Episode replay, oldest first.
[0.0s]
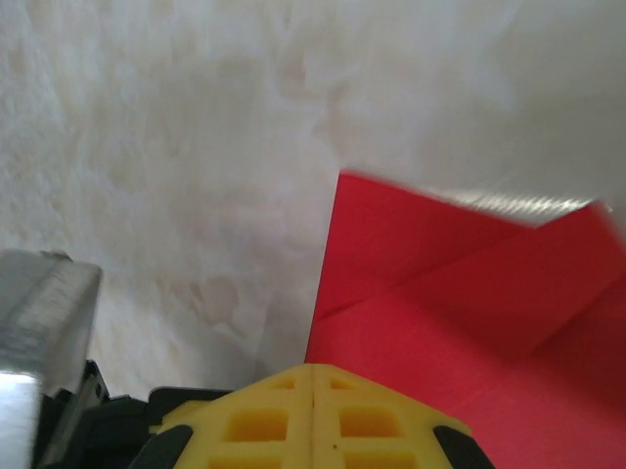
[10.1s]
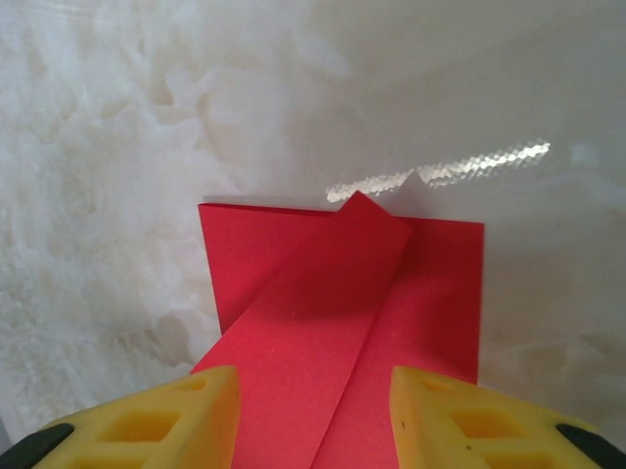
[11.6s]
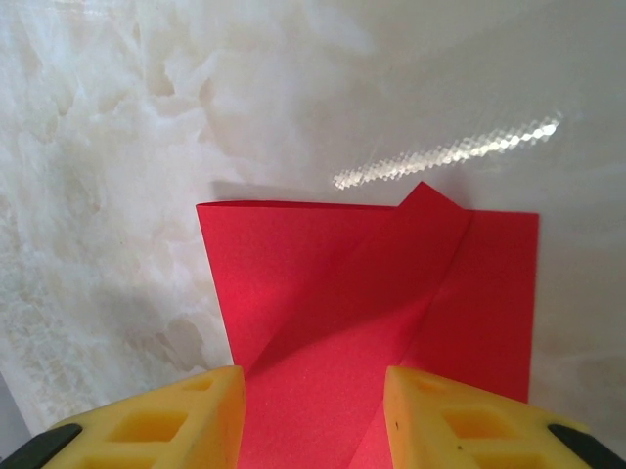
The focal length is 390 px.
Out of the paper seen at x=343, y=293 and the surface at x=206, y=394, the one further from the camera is the paper seen at x=343, y=293.
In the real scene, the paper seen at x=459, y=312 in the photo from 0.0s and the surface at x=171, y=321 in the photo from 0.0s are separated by 16.3 centimetres, point to point.
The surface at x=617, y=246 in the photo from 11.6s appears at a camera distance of 6.6 centimetres.
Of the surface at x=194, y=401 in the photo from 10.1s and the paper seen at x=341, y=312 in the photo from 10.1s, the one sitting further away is the paper seen at x=341, y=312 in the photo from 10.1s.
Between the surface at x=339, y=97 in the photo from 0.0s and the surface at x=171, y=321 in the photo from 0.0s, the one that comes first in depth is the surface at x=339, y=97 in the photo from 0.0s.
